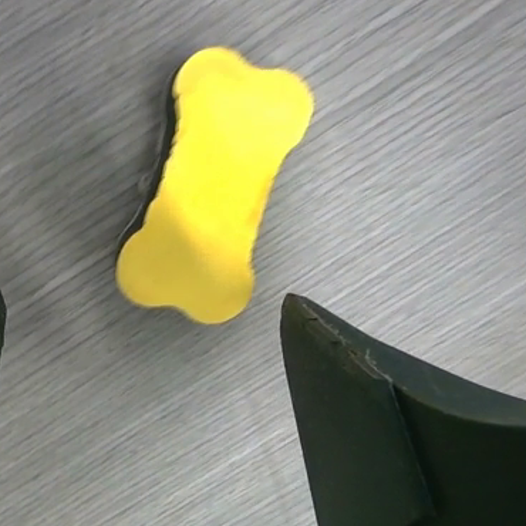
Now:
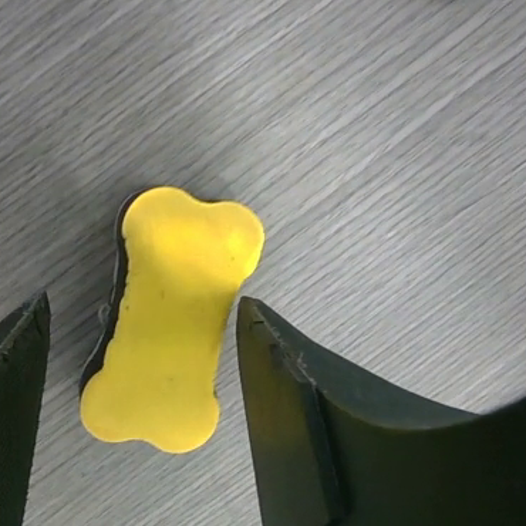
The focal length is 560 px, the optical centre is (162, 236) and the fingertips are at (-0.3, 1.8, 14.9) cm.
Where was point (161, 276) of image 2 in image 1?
[208, 139]
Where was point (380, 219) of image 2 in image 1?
[421, 117]
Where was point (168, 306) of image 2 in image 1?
[213, 171]
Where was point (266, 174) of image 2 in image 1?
[314, 58]
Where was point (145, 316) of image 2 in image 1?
[189, 178]
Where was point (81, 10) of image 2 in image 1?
out of view
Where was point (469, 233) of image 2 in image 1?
[508, 140]
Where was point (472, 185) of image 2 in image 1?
[515, 91]
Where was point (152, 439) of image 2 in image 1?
[186, 307]
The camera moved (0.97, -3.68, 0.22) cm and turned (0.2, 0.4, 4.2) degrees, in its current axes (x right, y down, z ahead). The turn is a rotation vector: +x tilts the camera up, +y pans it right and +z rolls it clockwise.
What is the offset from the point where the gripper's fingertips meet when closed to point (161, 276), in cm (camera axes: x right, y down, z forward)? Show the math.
Same point in image 1: (208, 139)
Lens distortion: small
Corrected for the turn = (208, 139) rotated by (-0.2, -0.4, -4.2) degrees = (197, 138)
Disparity in y = 138 - 276 = -138 px
Pixels from centre = 138 - 236 = -98 px
Depth = (focal length * move down - pixels from centre * move ahead) / disparity = (560 * (-3.68) - (-98) * 0.22) / (-138) = (-2060.8 - (-21.56)) / (-138) = -2039.24 / (-138) = 14.8 cm
Right of the camera = (x - centre x) * depth / focal length = (161 - 162) * 14.8 / 560 = 0.0 cm
Down from the camera = (y - centre y) * depth / focal length = (276 - 236) * 14.8 / 560 = 1.1 cm
Offset = (right, down, depth) - fingertips = (0.0, 1.1, 14.8) - (-0.3, 1.8, 14.9) = (0.3, -0.7, -0.1) cm
Between the fingers? yes
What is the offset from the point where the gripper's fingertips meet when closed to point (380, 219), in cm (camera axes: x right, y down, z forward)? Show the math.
Same point in image 1: (421, 117)
Lens distortion: small
Corrected for the turn = (421, 117) rotated by (-0.2, -0.4, -4.2) degrees = (407, 101)
Disparity in y = 101 - 219 = -118 px
Pixels from centre = 101 - 236 = -135 px
Depth = (focal length * move down - pixels from centre * move ahead) / disparity = (560 * (-3.68) - (-135) * 0.22) / (-118) = (-2060.8 - (-29.7)) / (-118) = -2031.1 / (-118) = 17.2 cm
Right of the camera = (x - centre x) * depth / focal length = (380 - 162) * 17.2 / 560 = 6.7 cm
Down from the camera = (y - centre y) * depth / focal length = (219 - 236) * 17.2 / 560 = -0.5 cm
Offset = (right, down, depth) - fingertips = (6.7, -0.5, 17.2) - (-0.3, 1.8, 14.9) = (7.0, -2.3, 2.3) cm
Between the fingers? no
